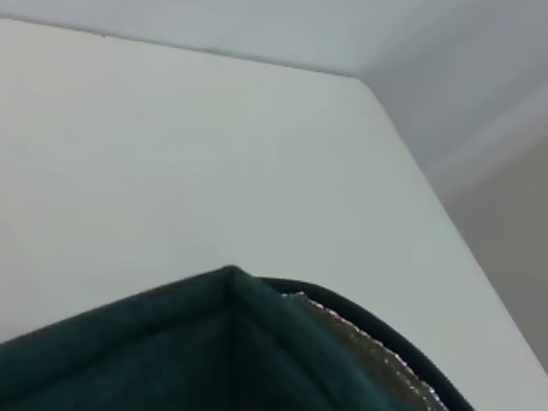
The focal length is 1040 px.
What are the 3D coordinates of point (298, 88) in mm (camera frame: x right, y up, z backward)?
(18, 87, -786)

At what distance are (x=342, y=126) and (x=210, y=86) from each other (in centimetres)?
17.4

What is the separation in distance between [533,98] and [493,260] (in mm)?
328

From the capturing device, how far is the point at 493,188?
149.1cm

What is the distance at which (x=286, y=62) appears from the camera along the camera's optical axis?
77.8 cm

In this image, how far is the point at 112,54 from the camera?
1.950ft

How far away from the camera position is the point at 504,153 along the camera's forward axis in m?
1.413

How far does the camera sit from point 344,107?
841 millimetres

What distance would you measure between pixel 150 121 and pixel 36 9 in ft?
0.292

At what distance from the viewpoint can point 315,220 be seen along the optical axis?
682 mm

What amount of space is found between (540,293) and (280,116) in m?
0.838

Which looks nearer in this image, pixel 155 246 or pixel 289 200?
pixel 155 246

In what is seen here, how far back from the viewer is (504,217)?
1486 millimetres

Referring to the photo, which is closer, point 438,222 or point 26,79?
point 26,79

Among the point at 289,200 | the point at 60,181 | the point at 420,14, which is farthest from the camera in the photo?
the point at 420,14

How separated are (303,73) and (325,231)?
16.7 centimetres

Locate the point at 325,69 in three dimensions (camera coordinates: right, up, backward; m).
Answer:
(0.040, 0.106, -0.828)

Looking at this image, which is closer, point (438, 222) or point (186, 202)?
point (186, 202)

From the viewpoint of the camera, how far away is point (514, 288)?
148.1 centimetres

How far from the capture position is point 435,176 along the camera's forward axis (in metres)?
1.341

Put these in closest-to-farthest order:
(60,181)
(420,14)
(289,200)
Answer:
1. (60,181)
2. (289,200)
3. (420,14)

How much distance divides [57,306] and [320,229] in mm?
278

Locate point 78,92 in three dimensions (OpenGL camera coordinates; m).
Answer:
(-0.102, 0.059, -0.545)
